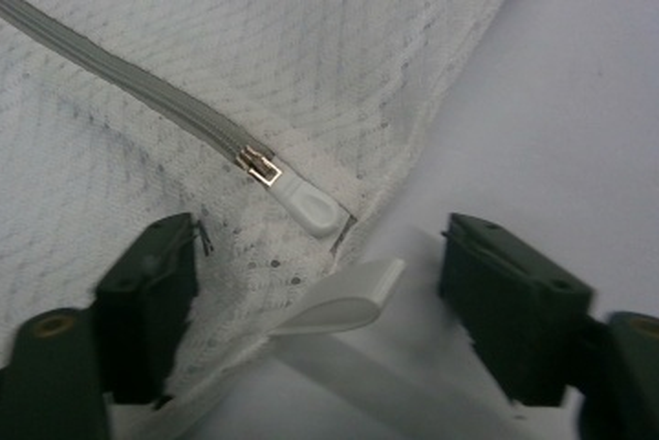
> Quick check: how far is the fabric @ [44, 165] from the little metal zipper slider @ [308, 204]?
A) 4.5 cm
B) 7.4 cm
B
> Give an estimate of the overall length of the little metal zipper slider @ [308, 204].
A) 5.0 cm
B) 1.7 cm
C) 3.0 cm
C
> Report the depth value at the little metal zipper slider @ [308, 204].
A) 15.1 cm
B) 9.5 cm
B
